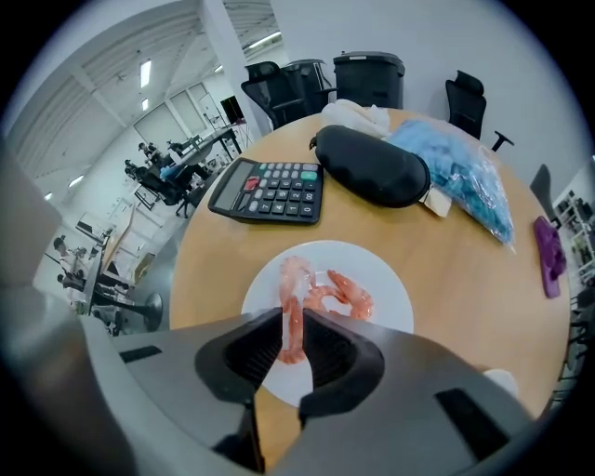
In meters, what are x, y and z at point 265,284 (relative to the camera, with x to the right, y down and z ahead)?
(-0.028, 0.044, 0.133)

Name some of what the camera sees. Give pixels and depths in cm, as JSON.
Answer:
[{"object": "white plate", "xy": [381, 279], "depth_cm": 11.2}, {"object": "shrimp", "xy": [295, 325], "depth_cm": 11.4}]

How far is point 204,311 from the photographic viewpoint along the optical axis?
14.4 cm

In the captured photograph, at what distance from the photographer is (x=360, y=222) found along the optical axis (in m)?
0.15

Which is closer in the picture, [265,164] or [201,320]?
[201,320]

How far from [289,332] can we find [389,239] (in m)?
0.14

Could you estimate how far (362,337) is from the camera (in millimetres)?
60

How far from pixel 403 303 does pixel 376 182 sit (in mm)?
118

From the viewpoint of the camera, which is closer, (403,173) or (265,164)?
(403,173)

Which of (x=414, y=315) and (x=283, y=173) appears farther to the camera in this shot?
(x=283, y=173)

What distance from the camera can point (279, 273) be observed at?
5.36 inches

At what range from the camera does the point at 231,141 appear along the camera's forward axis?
1.75 meters

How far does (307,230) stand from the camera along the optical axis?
166mm

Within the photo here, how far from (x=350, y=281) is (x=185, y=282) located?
218 mm

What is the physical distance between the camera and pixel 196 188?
1.90m

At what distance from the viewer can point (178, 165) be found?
128.2cm

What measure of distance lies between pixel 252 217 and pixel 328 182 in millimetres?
121

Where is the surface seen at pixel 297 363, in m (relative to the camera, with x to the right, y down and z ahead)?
(0.004, 0.107, 0.097)
